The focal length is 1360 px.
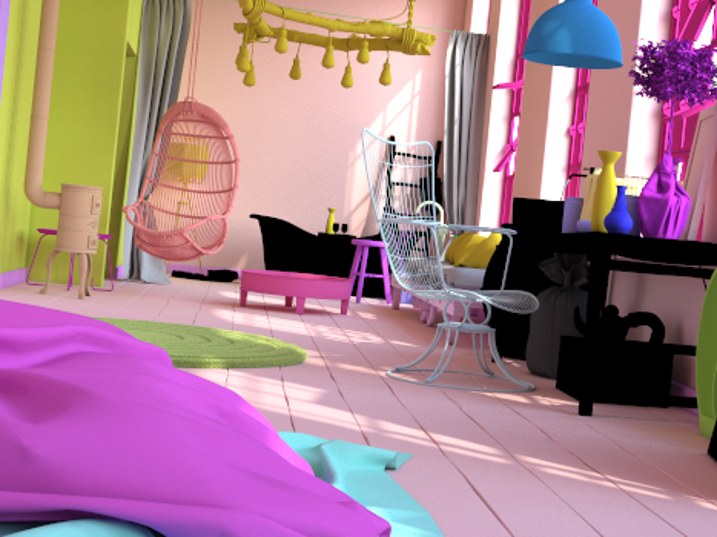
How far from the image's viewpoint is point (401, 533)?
11.1 ft

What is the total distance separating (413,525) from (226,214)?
25.8 feet

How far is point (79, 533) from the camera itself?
7.01ft

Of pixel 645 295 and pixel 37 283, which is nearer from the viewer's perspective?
pixel 645 295

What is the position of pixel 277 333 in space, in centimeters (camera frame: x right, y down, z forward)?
(-51, 41, 873)

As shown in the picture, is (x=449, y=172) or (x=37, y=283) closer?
(x=37, y=283)

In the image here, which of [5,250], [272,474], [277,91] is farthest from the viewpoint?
[277,91]

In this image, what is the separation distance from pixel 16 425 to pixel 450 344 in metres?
7.02

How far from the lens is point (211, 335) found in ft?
25.2

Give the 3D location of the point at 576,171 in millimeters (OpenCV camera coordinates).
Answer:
(1648, -737, 10185)

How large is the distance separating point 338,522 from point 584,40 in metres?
4.67

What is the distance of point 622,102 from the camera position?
8.24m

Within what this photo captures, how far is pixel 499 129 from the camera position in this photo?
510 inches

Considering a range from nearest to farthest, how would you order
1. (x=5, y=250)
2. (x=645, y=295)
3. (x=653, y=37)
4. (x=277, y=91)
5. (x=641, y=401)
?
(x=641, y=401), (x=645, y=295), (x=653, y=37), (x=5, y=250), (x=277, y=91)

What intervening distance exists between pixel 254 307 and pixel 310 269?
2.95 meters

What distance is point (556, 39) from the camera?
6741 mm

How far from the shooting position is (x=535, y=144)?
10.7 metres

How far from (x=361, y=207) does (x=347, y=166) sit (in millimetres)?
483

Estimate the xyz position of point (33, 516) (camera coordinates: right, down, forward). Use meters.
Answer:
(-0.50, 0.39, 2.19)

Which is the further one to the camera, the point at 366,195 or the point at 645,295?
the point at 366,195

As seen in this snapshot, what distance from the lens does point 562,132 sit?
34.0ft

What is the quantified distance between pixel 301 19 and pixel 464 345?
2845mm

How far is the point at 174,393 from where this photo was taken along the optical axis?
290 cm
